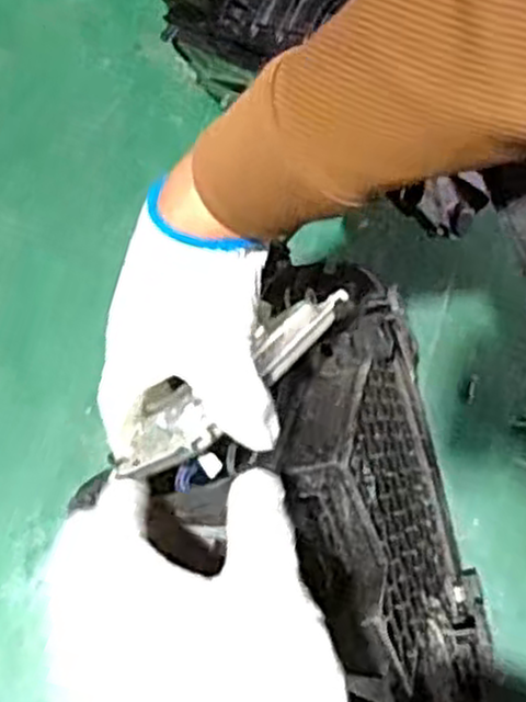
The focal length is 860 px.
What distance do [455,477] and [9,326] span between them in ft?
1.322

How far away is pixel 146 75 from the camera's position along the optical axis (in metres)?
0.819

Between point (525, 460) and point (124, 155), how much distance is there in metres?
0.451

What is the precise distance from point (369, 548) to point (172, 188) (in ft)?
0.760

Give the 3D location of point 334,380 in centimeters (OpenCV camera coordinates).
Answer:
(4.8, 1.9, 57.8)

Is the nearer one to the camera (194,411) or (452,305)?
(194,411)

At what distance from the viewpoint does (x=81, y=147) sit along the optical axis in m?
0.808

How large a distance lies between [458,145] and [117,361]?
0.220m

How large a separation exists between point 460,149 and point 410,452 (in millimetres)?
331

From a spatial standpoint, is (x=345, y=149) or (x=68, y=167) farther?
(x=68, y=167)

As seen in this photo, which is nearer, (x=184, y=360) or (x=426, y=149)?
(x=426, y=149)

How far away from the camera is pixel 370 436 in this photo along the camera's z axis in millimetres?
542

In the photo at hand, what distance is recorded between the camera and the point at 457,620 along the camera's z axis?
626 millimetres

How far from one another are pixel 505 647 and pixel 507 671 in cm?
1.7

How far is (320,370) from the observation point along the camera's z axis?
58.3cm

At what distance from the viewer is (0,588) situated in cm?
72.4

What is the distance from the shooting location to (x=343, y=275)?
0.669m

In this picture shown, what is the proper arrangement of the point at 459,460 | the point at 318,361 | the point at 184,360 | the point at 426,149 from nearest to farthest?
the point at 426,149 < the point at 184,360 < the point at 318,361 < the point at 459,460

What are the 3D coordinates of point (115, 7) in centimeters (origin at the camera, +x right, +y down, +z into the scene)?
(-14.8, -34.4, 83.7)

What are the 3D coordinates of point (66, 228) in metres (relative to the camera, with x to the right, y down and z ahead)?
(-0.179, -0.112, 0.784)

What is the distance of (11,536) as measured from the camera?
2.387 feet

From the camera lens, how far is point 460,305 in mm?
742

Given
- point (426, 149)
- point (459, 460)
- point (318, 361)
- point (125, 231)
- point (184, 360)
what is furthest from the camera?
point (125, 231)
